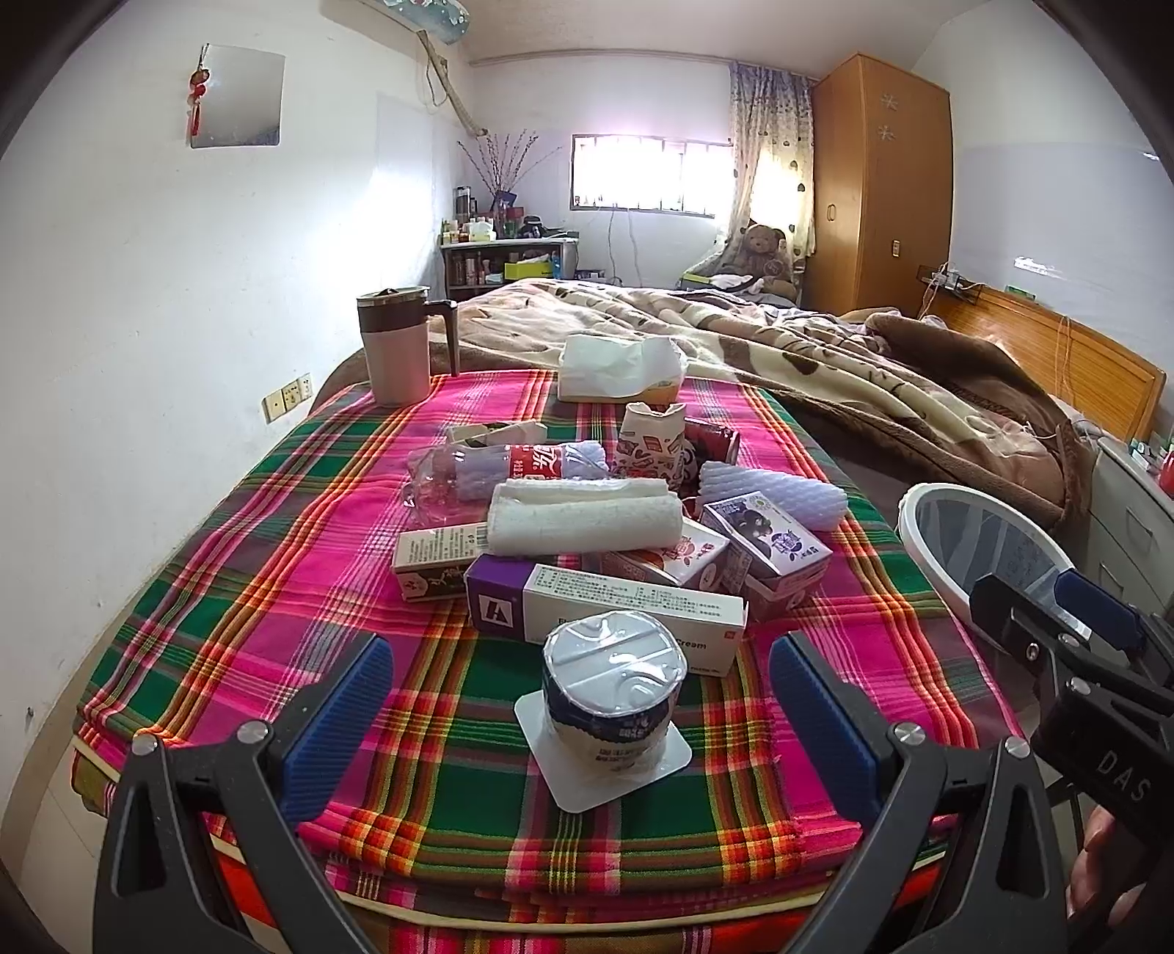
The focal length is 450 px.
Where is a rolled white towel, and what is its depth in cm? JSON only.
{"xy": [587, 517], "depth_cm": 22.9}
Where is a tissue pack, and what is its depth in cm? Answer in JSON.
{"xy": [616, 366], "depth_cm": 46.8}
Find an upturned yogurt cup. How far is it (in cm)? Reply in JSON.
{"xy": [613, 704], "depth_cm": 13.5}
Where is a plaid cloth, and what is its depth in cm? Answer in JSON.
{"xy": [293, 624], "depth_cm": 22.0}
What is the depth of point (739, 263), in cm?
224.2
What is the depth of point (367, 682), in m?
0.091
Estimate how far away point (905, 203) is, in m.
1.349
